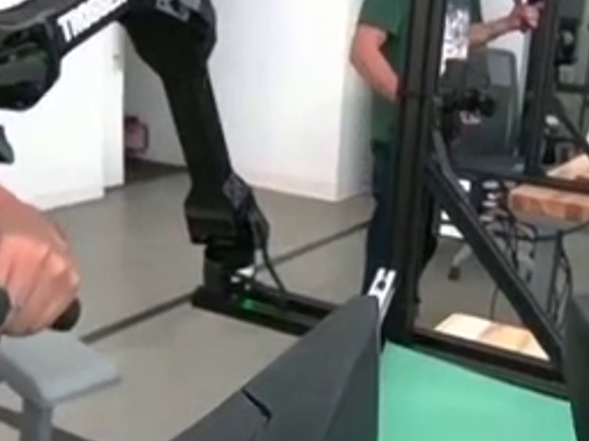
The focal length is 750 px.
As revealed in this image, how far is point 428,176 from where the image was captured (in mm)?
783

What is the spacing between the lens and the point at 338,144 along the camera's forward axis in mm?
4067

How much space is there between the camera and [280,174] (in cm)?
428.5

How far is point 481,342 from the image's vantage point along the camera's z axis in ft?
2.641

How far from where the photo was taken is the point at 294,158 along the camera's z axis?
13.848 feet

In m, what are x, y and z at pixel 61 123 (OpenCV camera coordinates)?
(-1.132, -0.485, 3.952)

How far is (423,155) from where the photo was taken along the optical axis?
77.8 cm

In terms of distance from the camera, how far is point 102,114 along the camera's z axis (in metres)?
4.108

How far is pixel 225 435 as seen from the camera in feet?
0.227

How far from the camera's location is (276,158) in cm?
427.7
